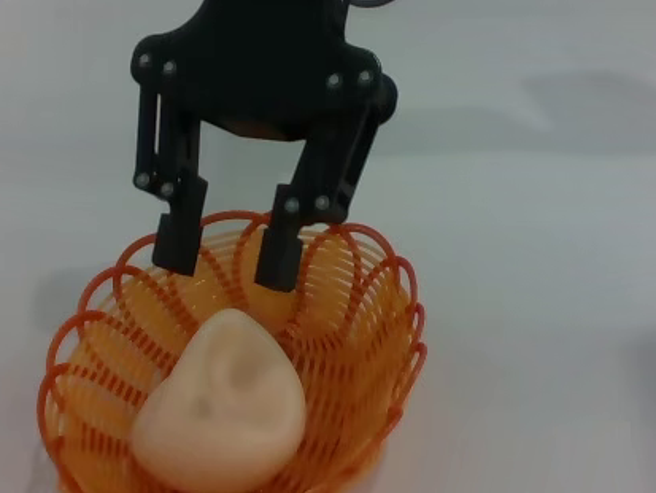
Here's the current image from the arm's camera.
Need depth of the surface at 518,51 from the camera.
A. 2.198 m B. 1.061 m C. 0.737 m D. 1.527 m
C

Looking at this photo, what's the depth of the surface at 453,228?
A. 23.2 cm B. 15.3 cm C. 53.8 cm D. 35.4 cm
C

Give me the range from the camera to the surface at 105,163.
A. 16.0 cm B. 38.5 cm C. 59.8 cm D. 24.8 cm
C

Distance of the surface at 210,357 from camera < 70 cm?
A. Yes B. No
A

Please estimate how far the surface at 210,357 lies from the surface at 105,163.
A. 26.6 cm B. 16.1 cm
A

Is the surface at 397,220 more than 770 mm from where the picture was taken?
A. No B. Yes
A

